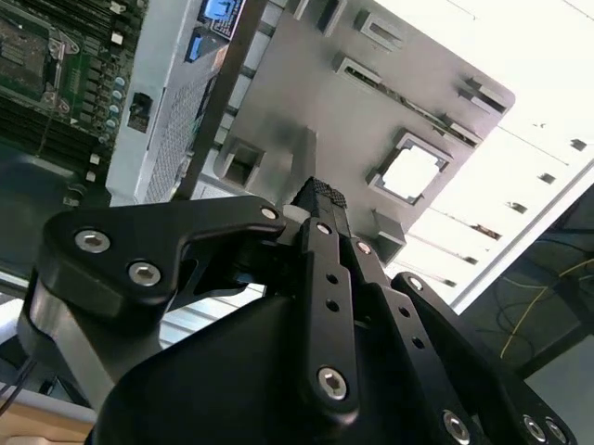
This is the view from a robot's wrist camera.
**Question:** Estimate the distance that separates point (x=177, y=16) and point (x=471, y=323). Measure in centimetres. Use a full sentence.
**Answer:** The distance of point (x=177, y=16) from point (x=471, y=323) is about 178.2 centimeters.

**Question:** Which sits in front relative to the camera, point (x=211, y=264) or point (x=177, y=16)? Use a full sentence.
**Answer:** Weighing point (x=211, y=264) against point (x=177, y=16) for camera distance, the nearer is point (x=211, y=264).

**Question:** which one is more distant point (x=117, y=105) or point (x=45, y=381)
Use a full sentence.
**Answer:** Given point (x=117, y=105) and point (x=45, y=381), the farther one from the lens is point (x=45, y=381).

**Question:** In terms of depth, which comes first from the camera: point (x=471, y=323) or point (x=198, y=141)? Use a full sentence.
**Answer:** Weighing point (x=471, y=323) against point (x=198, y=141) for camera distance, the nearer is point (x=198, y=141).

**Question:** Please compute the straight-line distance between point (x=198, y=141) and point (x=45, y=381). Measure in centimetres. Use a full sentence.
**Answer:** From point (x=198, y=141) to point (x=45, y=381) it is 227.2 centimeters.

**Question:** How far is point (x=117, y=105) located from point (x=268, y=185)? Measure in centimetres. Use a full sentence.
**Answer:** In the real scene, point (x=117, y=105) and point (x=268, y=185) are separated by 15.9 centimeters, point to point.

